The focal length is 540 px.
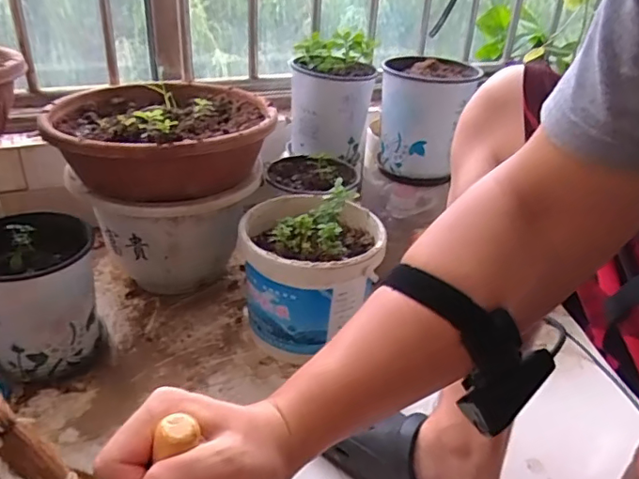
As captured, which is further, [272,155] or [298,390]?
[272,155]

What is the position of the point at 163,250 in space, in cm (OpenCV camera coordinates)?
(-23.4, 1.6, 81.0)

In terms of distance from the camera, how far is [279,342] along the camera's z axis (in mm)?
763

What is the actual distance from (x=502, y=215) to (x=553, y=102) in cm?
7.6

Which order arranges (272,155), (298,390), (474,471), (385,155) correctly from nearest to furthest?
(298,390) < (474,471) < (385,155) < (272,155)

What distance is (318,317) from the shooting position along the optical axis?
72.6 centimetres

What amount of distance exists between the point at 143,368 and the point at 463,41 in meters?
1.05

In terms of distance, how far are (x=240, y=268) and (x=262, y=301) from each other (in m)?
0.24

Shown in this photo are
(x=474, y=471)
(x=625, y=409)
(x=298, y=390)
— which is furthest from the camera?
(x=625, y=409)

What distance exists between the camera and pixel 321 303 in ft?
2.35

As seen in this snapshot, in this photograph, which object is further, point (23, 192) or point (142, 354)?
point (23, 192)

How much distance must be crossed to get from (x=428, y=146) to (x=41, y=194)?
2.273ft

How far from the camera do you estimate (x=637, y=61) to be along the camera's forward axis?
274 mm

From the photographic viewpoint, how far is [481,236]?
1.177ft

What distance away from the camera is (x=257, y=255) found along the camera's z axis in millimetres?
700

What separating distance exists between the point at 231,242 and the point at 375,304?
0.56 metres

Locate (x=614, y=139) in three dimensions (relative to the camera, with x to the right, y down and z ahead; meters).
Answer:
(0.159, -0.054, 0.293)

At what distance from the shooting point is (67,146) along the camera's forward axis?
27.01 inches

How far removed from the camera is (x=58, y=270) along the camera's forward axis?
2.109 feet

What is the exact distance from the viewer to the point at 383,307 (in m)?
0.36

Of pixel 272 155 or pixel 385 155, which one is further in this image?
pixel 272 155

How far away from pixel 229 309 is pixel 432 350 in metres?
0.58

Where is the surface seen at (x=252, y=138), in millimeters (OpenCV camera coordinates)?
(-93, -141, 754)
